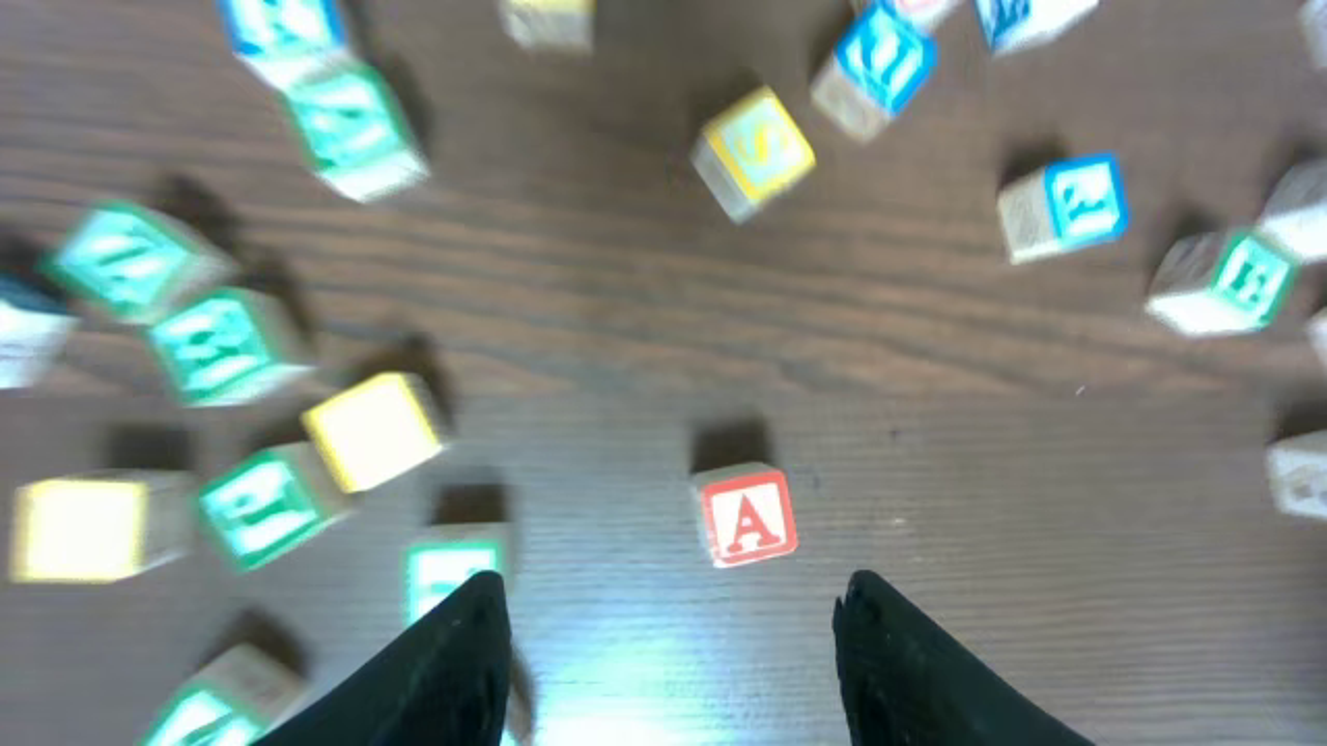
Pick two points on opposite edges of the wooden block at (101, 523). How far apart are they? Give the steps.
Real span ~ 3.4 cm
Edges: (101, 473), (101, 583)
Apparent span = 583 - 473 = 110 px
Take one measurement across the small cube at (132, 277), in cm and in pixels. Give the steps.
Real span ~ 3.4 cm
Edges: (107, 312), (174, 222)
Apparent span = sqrt((174 - 107)**2 + (312 - 222)**2) = 112 px
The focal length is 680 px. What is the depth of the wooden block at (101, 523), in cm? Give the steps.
Distance = focal length * real span / apparent span = 680 * 3.4 / 110 = 21.0 cm
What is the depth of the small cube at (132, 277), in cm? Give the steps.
Distance = focal length * real span / apparent span = 680 * 3.4 / 112 = 20.6 cm
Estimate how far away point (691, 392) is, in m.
0.260
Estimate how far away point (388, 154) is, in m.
0.221
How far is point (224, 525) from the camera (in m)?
0.211
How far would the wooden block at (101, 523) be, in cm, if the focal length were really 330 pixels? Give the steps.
Distance = focal length * real span / apparent span = 330 * 3.4 / 110 = 10.2 cm
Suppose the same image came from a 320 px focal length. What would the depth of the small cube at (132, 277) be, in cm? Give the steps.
Distance = focal length * real span / apparent span = 320 * 3.4 / 112 = 9.7 cm
